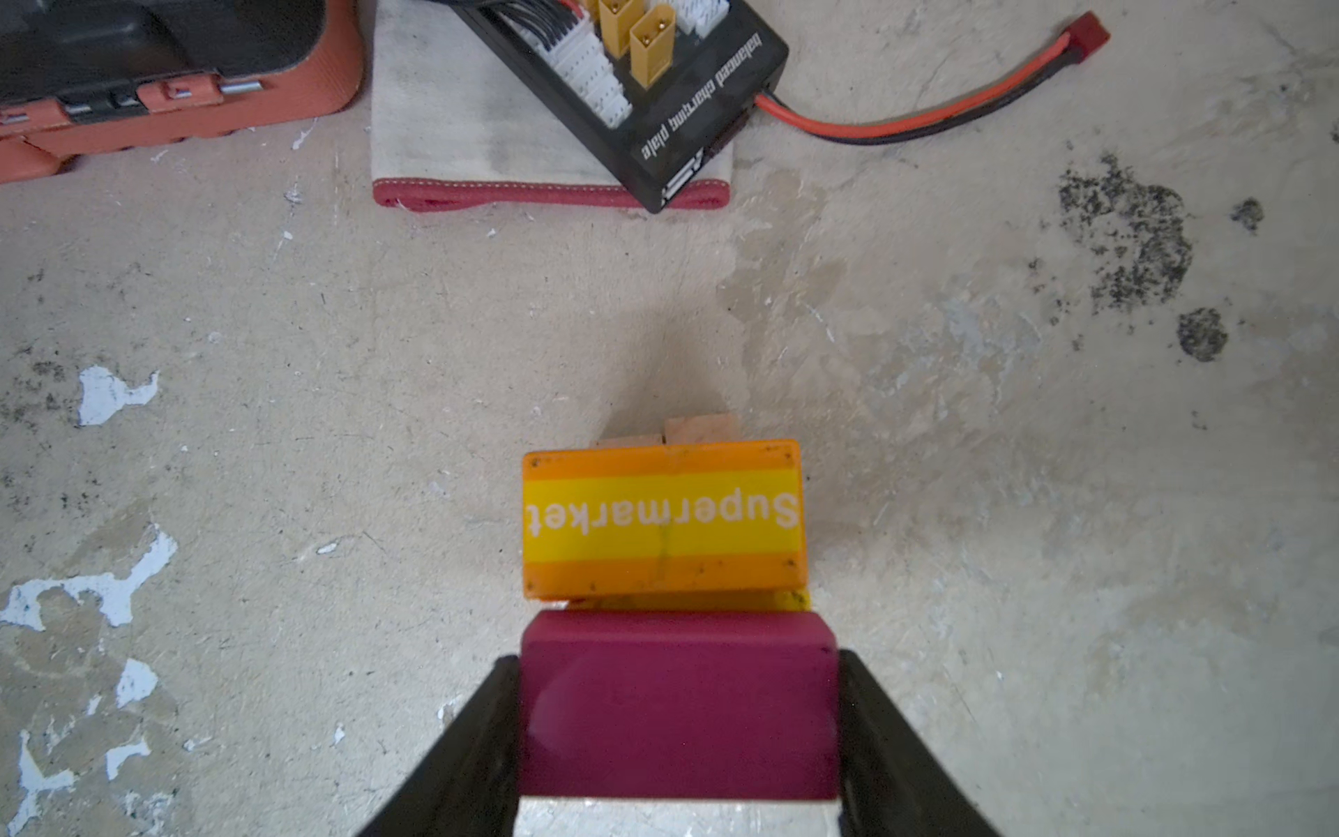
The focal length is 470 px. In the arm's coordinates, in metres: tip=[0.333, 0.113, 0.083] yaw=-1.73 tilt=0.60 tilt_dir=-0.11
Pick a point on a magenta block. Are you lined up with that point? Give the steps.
Magenta block: pixel (681, 696)
Where the gripper would land, going straight down: (662, 685)
Offset right in the picture ≈ 0.004 m
Offset up in the picture ≈ 0.006 m, after correcting for the viewing angle (in raw pixels, the point is below the landing spot)
Picture right, in the arm's axes = (cos(yaw), sin(yaw)) = (cos(-1.73), sin(-1.73)) = (-0.159, -0.987)
Picture up, in the arm's axes = (-sin(yaw), cos(yaw)) = (0.987, -0.159)
Move = offset right · picture right + offset up · picture up = 0.004 · (-0.159, -0.987) + 0.006 · (0.987, -0.159) = (0.005, -0.005) m
New position = tip + move = (0.333, 0.113) + (0.005, -0.005) = (0.338, 0.108) m
Distance to move = √(0.005² + (-0.005)²) = 0.007 m
Lined up (within 0.02 m)? 0.007 < 0.02, so yes
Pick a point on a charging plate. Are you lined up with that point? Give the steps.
Charging plate: pixel (653, 95)
Where the gripper would land, going straight down: (662, 685)
Offset right in the picture ≈ -0.004 m
Offset up in the picture ≈ 0.157 m
Picture right, in the arm's axes = (cos(yaw), sin(yaw)) = (cos(-1.73), sin(-1.73)) = (-0.159, -0.987)
Picture up, in the arm's axes = (-sin(yaw), cos(yaw)) = (0.987, -0.159)
Move = offset right · picture right + offset up · picture up = -0.004 · (-0.159, -0.987) + 0.157 · (0.987, -0.159) = (0.156, -0.021) m
New position = tip + move = (0.333, 0.113) + (0.156, -0.021) = (0.489, 0.092) m
Distance to move = √(0.156² + (-0.021)²) = 0.157 m
Lined up (within 0.02 m)? 0.157 ≥ 0.02, so no
